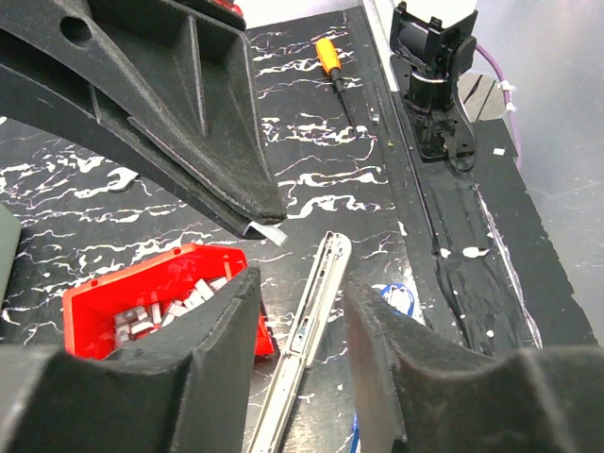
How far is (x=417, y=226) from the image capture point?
1.571ft

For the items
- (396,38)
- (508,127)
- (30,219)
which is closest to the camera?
(396,38)

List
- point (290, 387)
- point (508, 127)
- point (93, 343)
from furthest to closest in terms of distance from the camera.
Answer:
point (508, 127) → point (93, 343) → point (290, 387)

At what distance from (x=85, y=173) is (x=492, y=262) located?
55.5 centimetres

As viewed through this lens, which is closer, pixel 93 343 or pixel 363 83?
pixel 93 343

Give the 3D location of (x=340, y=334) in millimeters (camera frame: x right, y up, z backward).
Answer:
(40, -114, -427)

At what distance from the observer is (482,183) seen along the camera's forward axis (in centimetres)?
48.7

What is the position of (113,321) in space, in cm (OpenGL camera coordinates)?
(-21.4, -10.8, -46.4)

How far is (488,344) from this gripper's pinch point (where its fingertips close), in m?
0.33

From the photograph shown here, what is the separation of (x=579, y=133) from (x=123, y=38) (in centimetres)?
55.3

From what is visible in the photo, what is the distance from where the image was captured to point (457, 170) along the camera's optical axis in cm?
50.1

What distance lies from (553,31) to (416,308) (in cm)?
48.0

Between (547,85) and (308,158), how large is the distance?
0.34 metres

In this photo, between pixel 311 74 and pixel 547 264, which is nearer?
pixel 547 264

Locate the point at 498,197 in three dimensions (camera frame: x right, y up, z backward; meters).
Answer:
(0.232, 0.034, -0.476)

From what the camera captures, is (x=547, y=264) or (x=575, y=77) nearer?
(x=547, y=264)

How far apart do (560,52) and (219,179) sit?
641 millimetres

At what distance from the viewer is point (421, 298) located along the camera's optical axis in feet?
1.44

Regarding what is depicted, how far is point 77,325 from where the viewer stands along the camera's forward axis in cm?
39.7

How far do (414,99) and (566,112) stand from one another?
0.643ft

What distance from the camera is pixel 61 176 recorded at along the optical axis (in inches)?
23.42

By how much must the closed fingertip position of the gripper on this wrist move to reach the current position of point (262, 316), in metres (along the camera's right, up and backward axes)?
(-0.039, -0.074, -0.273)

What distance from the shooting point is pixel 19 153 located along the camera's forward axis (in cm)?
63.0

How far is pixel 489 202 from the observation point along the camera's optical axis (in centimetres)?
47.4

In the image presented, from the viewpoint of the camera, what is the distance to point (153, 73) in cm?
13.5

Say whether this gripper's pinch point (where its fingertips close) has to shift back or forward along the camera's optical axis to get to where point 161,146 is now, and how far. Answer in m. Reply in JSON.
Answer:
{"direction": "back", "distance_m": 0.024}

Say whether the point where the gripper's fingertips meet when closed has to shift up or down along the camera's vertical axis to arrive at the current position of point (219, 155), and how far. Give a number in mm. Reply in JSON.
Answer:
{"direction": "up", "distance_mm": 42}
